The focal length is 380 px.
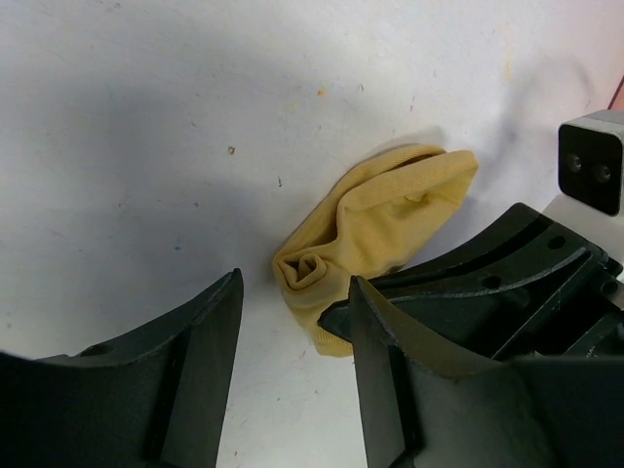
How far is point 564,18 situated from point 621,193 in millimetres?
139

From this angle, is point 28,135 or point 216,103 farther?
point 216,103

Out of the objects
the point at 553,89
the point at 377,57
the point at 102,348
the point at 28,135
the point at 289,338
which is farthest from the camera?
the point at 553,89

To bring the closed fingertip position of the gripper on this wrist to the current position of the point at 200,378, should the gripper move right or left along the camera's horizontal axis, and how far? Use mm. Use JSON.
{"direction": "left", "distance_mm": 21}

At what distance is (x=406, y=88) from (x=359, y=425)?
9.44 inches

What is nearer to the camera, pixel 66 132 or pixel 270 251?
pixel 66 132

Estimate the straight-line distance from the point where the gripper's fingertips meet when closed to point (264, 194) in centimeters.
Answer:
3.7

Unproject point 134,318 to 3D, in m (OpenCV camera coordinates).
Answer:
(-0.064, 0.030, 0.138)

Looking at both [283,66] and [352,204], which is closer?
[283,66]

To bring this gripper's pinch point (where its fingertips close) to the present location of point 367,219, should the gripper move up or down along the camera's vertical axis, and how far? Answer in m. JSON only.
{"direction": "up", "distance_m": 0.025}

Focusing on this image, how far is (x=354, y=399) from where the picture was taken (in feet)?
0.87

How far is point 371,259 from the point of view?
0.607ft

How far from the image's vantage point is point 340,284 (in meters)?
0.17

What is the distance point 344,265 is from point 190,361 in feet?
0.33

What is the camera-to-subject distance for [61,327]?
0.404ft

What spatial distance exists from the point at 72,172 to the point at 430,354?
0.11 m

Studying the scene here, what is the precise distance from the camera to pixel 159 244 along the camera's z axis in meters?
0.13

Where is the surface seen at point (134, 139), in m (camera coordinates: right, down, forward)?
(-0.054, -0.029, 0.115)

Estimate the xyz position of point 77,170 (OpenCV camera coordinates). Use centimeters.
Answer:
(-6.7, -1.9, 10.9)

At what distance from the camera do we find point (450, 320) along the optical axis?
0.18 meters

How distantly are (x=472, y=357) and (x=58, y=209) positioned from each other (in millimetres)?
115

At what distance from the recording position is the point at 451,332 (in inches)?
7.03

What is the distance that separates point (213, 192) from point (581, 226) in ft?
0.59

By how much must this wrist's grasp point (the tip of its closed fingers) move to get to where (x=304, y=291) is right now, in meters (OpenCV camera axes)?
(0.003, 0.006, 0.017)

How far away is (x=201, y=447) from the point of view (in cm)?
9.5

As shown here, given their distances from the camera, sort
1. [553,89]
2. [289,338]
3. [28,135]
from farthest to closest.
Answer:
1. [553,89]
2. [289,338]
3. [28,135]

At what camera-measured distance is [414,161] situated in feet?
0.64
